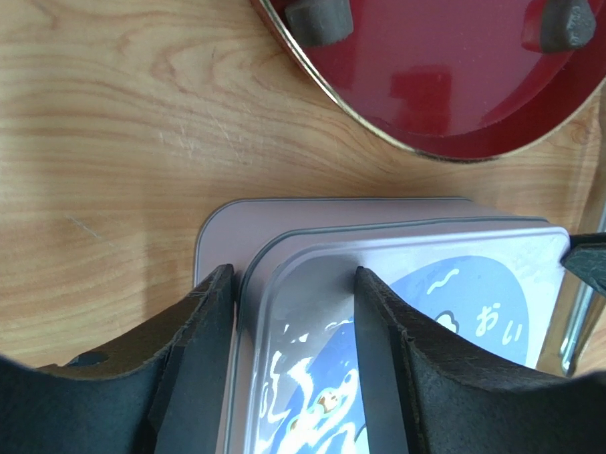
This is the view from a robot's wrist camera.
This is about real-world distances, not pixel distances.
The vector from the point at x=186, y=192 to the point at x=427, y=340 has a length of 11.6 cm.
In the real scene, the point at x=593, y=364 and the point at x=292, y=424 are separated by 43.9 cm, point to point.
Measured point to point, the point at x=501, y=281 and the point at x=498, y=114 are 10.4 cm apart.
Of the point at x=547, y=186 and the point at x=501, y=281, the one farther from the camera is the point at x=547, y=186.
